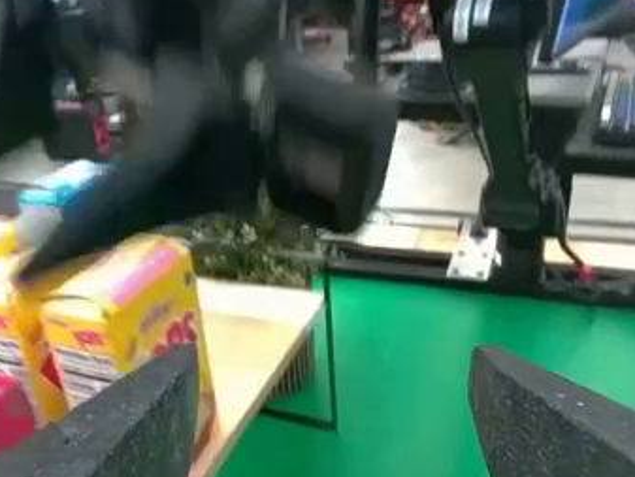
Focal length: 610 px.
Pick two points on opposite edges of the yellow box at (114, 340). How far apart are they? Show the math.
Physical span: about 7.9 cm
Edges: (53, 350), (202, 326)
Span in the image = sqrt((202 - 53)^2 + (350 - 326)^2) = 151 px
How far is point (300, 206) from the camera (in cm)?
20.4
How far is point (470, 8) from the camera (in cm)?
48.6
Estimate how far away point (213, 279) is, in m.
0.538
